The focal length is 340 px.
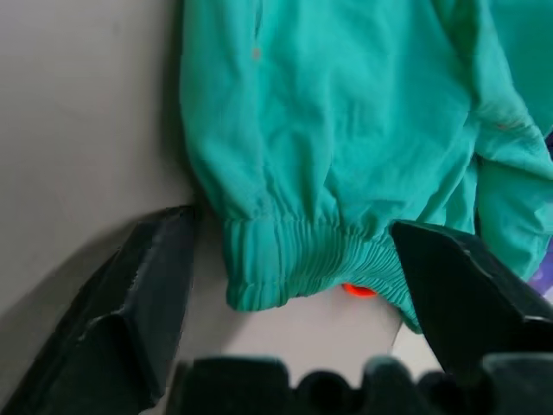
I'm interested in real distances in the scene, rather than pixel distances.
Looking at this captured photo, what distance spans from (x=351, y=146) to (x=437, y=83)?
0.145 feet

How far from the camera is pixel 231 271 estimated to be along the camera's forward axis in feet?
0.305

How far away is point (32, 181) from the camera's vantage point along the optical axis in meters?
0.071

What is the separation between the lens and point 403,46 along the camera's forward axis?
0.118 m

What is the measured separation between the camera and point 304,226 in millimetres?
102

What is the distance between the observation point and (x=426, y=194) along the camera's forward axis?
131mm

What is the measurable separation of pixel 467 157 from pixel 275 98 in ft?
0.286

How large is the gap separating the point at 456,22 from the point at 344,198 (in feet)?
0.247

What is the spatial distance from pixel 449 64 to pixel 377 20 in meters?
0.035

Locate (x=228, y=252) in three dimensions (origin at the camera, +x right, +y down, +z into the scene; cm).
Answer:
(-1.2, 1.3, 9.2)

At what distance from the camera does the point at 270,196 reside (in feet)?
0.309

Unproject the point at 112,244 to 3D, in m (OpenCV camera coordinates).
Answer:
(-0.042, 0.010, 0.087)

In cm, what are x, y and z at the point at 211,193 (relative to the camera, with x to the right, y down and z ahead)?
(-1.6, -0.3, 8.6)

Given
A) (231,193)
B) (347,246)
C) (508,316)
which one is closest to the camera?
(508,316)

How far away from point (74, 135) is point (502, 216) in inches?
7.64

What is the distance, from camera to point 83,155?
7.6cm

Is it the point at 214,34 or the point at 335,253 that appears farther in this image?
the point at 335,253

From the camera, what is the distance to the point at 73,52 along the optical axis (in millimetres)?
70

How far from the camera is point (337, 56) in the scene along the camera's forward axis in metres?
0.095

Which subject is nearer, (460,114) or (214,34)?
(214,34)

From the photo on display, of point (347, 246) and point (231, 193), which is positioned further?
point (347, 246)

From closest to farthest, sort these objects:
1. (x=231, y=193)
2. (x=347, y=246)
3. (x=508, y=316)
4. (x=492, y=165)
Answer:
(x=508, y=316) → (x=231, y=193) → (x=347, y=246) → (x=492, y=165)

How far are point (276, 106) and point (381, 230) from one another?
5.8 centimetres
